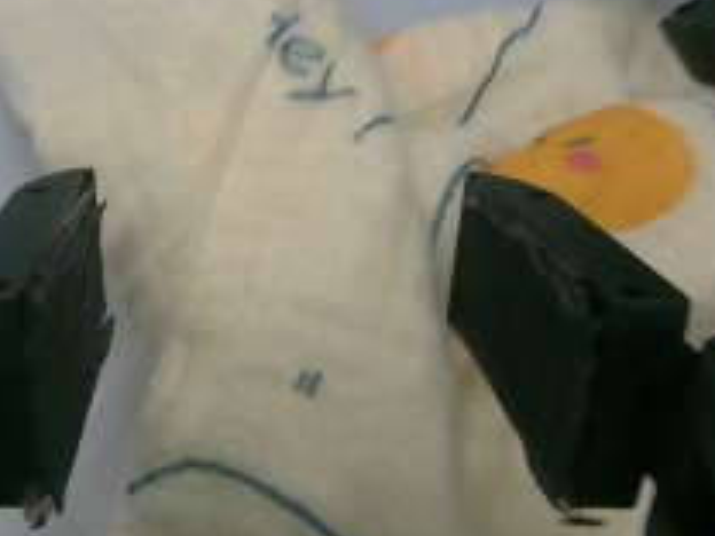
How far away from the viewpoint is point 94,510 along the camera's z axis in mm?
134

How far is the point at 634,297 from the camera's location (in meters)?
0.078

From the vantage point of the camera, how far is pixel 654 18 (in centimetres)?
19.5

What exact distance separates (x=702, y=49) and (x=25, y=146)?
138 millimetres

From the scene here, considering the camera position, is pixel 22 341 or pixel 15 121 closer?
pixel 22 341

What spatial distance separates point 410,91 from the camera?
17.7 cm

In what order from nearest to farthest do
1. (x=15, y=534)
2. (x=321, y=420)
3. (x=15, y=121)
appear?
(x=321, y=420) → (x=15, y=534) → (x=15, y=121)

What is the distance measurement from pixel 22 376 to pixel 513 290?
2.22 inches

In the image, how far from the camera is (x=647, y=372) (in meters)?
0.078

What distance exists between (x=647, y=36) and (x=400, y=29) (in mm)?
59

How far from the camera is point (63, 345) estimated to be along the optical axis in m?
0.083

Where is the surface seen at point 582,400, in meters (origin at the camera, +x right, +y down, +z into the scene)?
(0.022, 0.013, 0.079)

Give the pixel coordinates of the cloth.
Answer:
(311, 352)

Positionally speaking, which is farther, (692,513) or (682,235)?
(682,235)

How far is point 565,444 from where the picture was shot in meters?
0.082

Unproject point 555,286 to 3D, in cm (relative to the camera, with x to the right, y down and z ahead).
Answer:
(2.0, 0.2, 8.3)

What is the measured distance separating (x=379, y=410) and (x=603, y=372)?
38 millimetres

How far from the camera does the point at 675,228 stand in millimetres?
123
